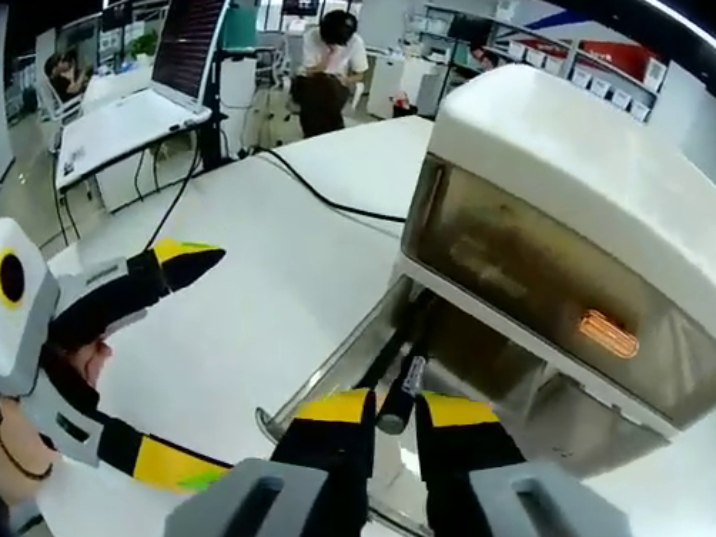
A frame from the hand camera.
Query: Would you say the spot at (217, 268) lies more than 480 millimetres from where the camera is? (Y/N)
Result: N.
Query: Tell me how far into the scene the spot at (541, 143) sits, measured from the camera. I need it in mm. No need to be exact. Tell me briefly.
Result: Roughly 91 millimetres.
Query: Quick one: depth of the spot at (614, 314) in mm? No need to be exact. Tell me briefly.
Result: Depth: 95 millimetres.
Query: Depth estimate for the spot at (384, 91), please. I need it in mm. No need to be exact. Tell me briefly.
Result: About 2914 millimetres from the camera.
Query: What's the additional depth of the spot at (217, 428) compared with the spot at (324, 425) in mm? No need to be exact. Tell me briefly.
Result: Roughly 127 millimetres farther from the camera.
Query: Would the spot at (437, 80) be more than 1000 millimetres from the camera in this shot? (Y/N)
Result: Y.
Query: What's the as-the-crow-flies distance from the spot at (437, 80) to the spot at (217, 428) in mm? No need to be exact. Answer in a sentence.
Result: The distance is about 3826 millimetres.
